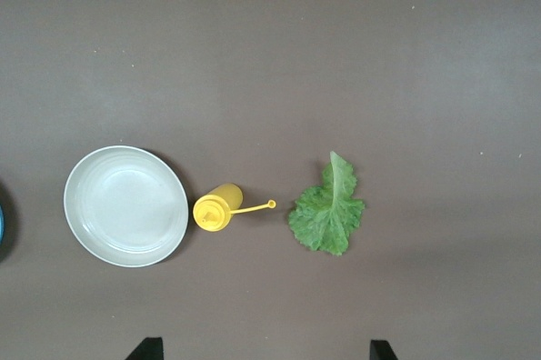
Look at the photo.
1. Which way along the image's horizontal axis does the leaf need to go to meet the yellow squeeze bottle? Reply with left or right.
left
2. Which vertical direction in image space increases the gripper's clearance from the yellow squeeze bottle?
down
